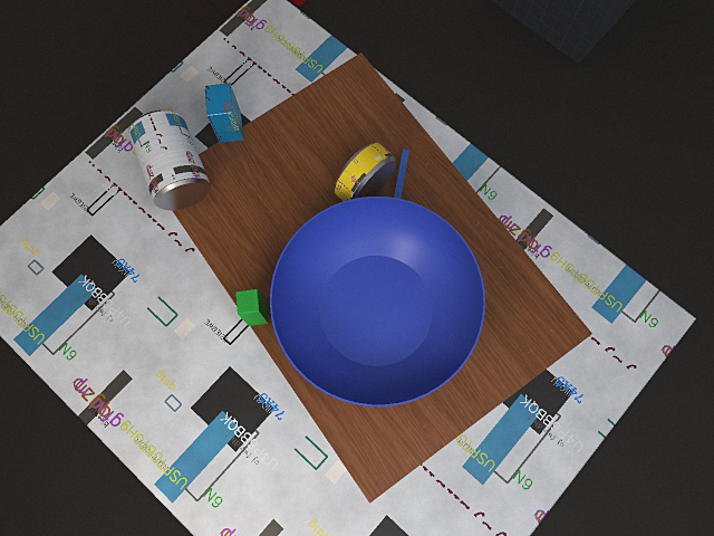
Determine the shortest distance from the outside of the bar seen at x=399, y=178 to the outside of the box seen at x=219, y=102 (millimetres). 217
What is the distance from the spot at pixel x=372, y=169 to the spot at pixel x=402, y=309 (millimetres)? 178
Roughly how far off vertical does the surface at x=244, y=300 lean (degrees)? 90
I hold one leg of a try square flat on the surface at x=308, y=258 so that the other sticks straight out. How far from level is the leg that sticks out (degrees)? 43
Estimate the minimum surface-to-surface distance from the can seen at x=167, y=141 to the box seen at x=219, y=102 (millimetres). 30
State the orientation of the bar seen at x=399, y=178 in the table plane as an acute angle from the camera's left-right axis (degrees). 79
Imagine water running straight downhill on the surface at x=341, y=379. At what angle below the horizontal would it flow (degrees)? 42
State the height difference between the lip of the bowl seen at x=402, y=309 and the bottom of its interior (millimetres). 71
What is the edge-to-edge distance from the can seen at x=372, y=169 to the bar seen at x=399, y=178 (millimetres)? 12
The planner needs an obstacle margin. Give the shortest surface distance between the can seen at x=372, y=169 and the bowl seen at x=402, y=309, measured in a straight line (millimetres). 10
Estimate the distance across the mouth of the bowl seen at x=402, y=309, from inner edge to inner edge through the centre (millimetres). 242
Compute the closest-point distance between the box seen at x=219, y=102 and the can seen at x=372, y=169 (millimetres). 154
